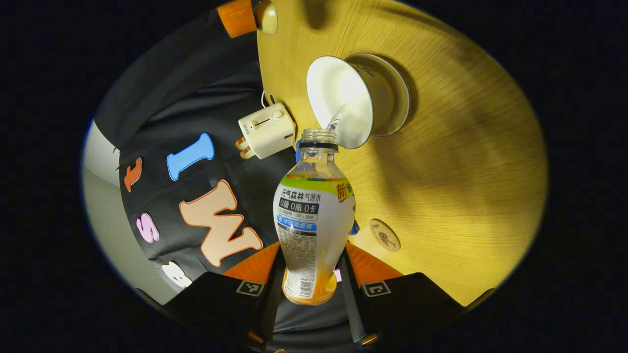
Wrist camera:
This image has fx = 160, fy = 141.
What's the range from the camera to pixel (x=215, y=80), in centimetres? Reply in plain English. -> Pixel (x=215, y=80) is at a depth of 54 cm.
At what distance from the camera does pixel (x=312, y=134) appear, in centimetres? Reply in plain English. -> The range from the camera to pixel (x=312, y=134) is 10 cm.
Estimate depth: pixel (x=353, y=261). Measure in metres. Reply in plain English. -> The estimated depth of pixel (x=353, y=261) from the camera is 0.10 m.
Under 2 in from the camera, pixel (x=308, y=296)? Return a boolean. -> false
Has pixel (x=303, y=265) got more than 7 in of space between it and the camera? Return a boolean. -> false
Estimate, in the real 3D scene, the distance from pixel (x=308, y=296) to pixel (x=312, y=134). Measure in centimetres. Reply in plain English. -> distance from pixel (x=308, y=296) to pixel (x=312, y=134) is roughly 16 cm
